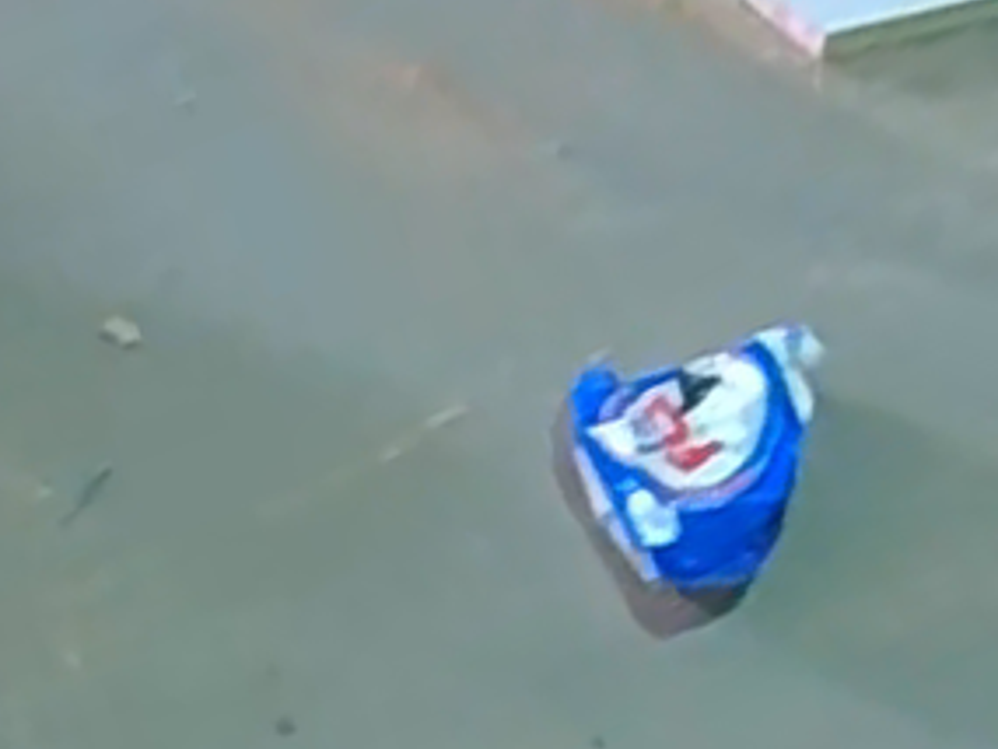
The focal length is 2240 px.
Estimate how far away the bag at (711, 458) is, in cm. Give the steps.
Edges: (702, 353), (701, 594)
Real size ≈ 9.4 cm
Size in pixels = √((702 - 701)² + (594 - 353)²) = 241 px
Depth = focal length × real size / size in pixels = 2240 × 9.4 / 241 = 87.4 cm
